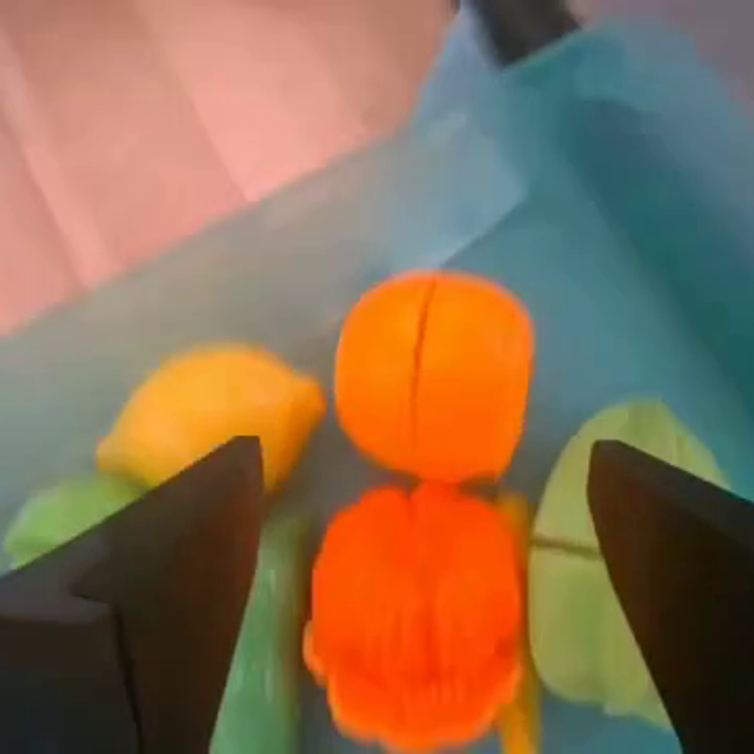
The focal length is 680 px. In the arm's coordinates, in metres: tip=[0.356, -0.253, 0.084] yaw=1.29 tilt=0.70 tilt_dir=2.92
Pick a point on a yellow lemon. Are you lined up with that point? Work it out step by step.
Yellow lemon: at (223, 394)
Going straight down, the gripper lands at: (414, 526)
Offset right in the image: about -0.047 m
Offset up in the image: about 0.031 m
Image right, in the arm's axes = (cos(yaw), sin(yaw)) = (cos(1.29), sin(1.29)) = (0.277, 0.961)
Image up, in the arm's axes = (-sin(yaw), cos(yaw)) = (-0.961, 0.277)
Move = offset right * image right + offset up * image up = -0.047 * (0.277, 0.961) + 0.031 * (-0.961, 0.277) = (-0.043, -0.037) m
New position = tip + move = (0.356, -0.253) + (-0.043, -0.037) = (0.313, -0.290) m
Length of the move = sqrt((-0.043)^2 + (-0.037)^2) = 0.057 m
Lined up (within 0.02 m)? 0.057 >= 0.02, so no
